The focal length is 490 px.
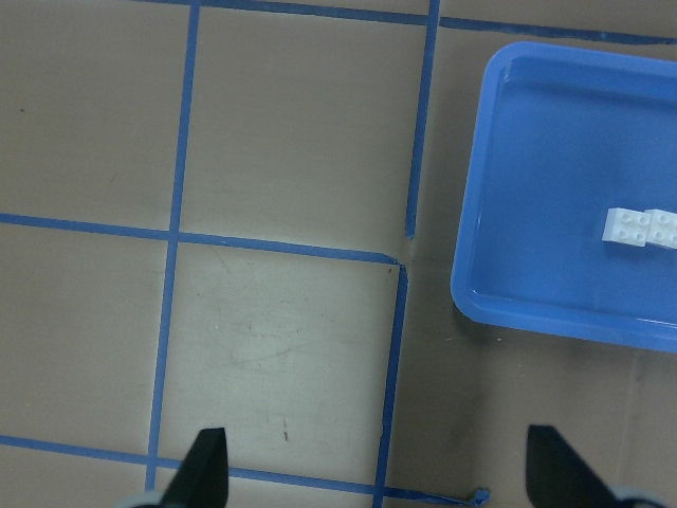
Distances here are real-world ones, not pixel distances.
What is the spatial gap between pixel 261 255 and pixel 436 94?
9.51 inches

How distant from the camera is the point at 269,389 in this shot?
1.685ft

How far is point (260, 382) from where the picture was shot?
51.4cm

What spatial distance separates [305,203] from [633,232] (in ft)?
1.05

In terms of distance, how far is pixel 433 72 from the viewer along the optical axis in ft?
1.61

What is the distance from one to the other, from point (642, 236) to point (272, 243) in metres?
0.36

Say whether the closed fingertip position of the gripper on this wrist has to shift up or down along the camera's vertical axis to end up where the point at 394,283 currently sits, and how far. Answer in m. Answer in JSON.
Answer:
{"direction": "up", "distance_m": 0.028}

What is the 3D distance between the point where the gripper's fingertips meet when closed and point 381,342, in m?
0.35

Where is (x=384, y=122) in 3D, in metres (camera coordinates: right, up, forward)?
(0.042, 0.133, 0.497)

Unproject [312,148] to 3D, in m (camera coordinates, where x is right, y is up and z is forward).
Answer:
(-0.031, 0.107, 0.502)

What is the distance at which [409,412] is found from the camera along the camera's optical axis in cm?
50.5

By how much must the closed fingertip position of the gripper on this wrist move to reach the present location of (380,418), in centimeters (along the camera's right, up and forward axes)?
(2.7, -11.3, 34.7)

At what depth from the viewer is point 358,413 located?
509 millimetres

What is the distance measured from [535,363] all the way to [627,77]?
290 millimetres

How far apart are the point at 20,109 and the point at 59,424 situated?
34.1 cm

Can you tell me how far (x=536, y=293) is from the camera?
19.38 inches

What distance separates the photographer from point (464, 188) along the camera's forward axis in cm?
46.2

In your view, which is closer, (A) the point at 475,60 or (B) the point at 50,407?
(A) the point at 475,60

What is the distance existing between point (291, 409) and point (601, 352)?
32.1 centimetres

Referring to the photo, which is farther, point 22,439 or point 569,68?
point 22,439

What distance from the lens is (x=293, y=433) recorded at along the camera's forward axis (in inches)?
20.21

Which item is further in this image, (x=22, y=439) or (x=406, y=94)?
(x=22, y=439)

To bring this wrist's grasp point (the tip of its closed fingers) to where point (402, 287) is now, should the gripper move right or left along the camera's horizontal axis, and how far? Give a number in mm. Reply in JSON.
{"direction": "right", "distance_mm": 49}

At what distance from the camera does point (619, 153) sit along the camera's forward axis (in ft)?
1.58

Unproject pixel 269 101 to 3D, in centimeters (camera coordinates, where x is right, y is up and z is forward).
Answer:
(-7.6, 15.6, 50.3)
